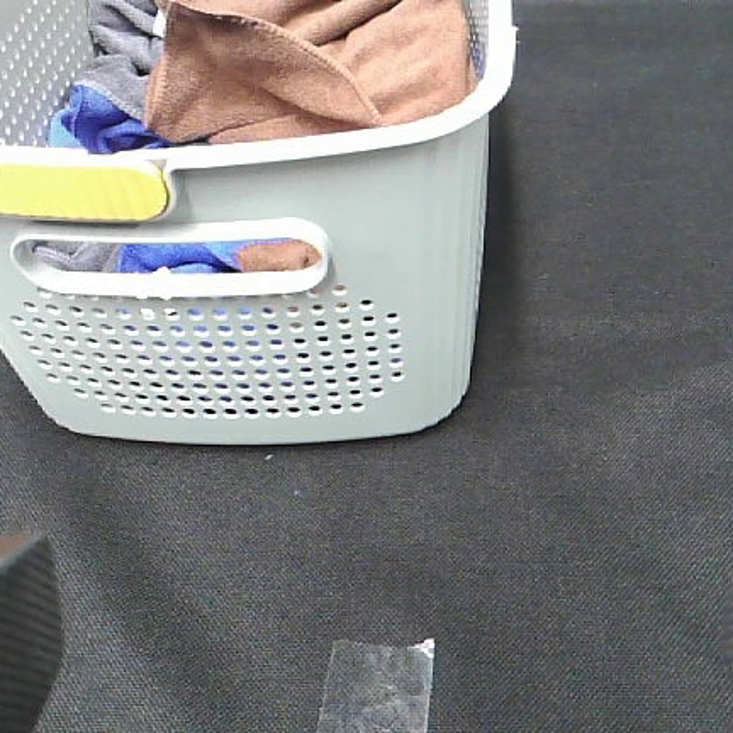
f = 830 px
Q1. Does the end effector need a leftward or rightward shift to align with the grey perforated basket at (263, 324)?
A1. To line up with the grey perforated basket at (263, 324), the gripper must shift left.

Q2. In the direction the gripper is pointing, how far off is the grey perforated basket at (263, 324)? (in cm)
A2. For the fingertips to be even with the grey perforated basket at (263, 324), the arm must advance 23.9 centimetres.

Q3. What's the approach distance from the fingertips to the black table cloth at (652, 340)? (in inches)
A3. The remaining forward travel before the fingers are even with the black table cloth at (652, 340) is 13.2 inches.

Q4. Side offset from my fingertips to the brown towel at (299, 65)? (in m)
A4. Relative to the jaws, the side-to-side position of the brown towel at (299, 65) is 0.045 metres left.

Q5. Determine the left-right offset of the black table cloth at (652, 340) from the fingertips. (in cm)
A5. The side offset from the fingertips to the black table cloth at (652, 340) works out to 14.8 centimetres right.

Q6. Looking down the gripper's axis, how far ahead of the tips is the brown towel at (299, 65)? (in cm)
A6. The remaining forward travel before the fingers are even with the brown towel at (299, 65) is 37.7 centimetres.

